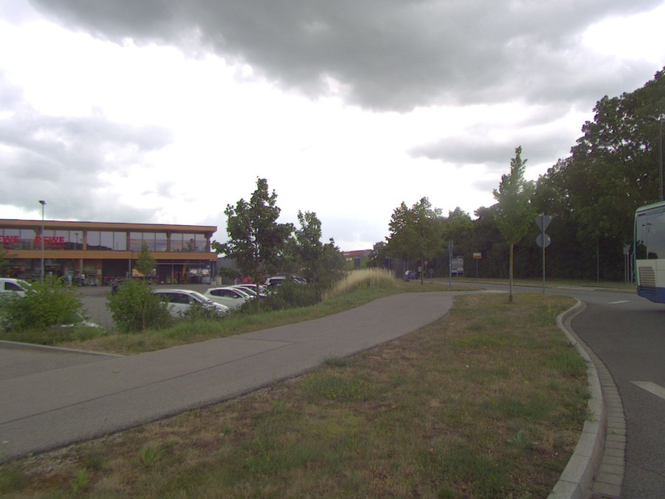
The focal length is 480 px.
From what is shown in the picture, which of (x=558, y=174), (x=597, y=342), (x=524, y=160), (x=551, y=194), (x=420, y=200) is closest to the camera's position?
(x=597, y=342)

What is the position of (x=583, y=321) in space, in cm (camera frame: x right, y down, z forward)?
(601, 165, 1144)

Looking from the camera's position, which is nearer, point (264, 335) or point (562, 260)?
point (264, 335)

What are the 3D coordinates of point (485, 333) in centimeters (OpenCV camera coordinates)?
(279, 147, 868)

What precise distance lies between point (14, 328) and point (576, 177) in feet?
135

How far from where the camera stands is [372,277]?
27.7 metres

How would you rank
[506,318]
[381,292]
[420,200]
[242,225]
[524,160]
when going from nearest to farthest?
[506,318] → [524,160] → [242,225] → [381,292] → [420,200]

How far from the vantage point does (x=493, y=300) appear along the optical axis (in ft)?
56.2

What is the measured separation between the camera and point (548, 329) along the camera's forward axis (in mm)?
9410

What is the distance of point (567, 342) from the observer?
25.9 feet

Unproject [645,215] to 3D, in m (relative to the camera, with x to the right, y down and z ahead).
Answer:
(9.13, -0.96, 13.97)

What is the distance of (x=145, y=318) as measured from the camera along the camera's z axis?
11.8 m

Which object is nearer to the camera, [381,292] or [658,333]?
[658,333]

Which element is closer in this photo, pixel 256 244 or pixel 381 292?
pixel 256 244

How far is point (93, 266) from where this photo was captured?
61.5 meters

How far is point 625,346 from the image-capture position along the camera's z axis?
26.3ft

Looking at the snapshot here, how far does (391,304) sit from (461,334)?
6.86m

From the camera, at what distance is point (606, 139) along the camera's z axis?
39.3m

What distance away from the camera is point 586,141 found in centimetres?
4293

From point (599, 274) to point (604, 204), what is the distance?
959cm

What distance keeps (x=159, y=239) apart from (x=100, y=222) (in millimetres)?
8161

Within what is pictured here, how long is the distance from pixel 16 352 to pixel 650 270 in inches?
618

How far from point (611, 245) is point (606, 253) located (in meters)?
0.85
